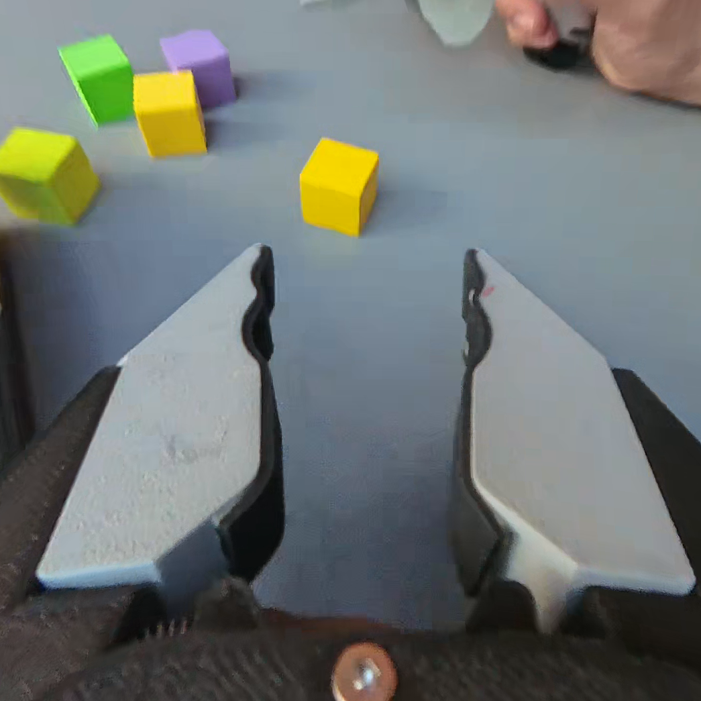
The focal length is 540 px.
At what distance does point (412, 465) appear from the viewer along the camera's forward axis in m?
0.18

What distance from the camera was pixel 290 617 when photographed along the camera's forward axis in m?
0.16

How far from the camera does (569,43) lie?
0.27 meters

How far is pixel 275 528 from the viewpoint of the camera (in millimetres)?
80

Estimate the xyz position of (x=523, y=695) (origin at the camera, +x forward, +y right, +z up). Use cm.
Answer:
(5.1, 1.6, -3.1)

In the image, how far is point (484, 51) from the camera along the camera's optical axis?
0.959 ft

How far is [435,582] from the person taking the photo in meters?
0.16

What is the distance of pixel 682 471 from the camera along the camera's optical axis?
74mm

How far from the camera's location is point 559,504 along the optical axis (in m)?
0.07

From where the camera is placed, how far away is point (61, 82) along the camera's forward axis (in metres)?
0.27
